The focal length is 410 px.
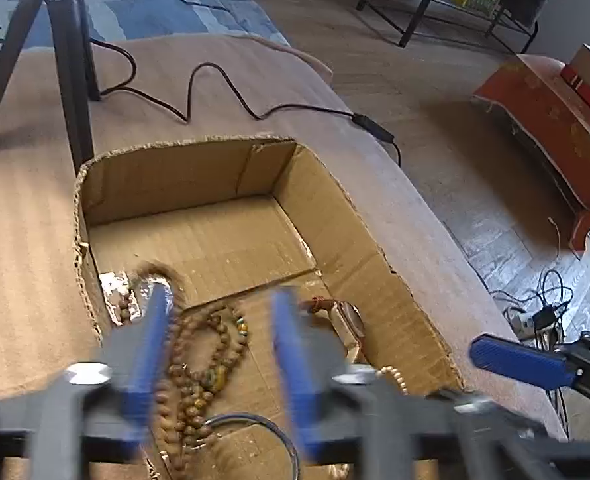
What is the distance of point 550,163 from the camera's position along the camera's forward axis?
1321mm

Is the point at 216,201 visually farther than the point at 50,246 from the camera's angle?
Yes

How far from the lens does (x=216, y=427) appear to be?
0.703 feet

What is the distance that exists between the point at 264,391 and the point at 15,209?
0.214 metres

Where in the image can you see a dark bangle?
[283,471]

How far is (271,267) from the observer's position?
29.2 cm

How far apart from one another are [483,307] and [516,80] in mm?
1307

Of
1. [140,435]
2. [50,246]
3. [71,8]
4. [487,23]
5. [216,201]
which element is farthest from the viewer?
[487,23]

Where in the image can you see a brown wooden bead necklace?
(196,384)

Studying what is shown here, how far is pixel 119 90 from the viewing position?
347 mm

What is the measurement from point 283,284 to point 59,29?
228 mm

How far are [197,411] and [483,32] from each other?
3130 mm

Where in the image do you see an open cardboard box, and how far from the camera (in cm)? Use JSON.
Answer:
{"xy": [361, 231], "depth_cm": 27.4}

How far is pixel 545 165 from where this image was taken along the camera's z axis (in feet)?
4.541

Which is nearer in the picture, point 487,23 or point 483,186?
point 483,186

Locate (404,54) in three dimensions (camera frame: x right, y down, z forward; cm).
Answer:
(48.3, -74.2, 152.8)

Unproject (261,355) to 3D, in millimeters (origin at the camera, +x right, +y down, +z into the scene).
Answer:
(-20, 74, 255)

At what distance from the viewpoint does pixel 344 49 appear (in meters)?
1.342

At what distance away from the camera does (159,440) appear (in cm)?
19.9

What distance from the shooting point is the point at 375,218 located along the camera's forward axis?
14.99 inches
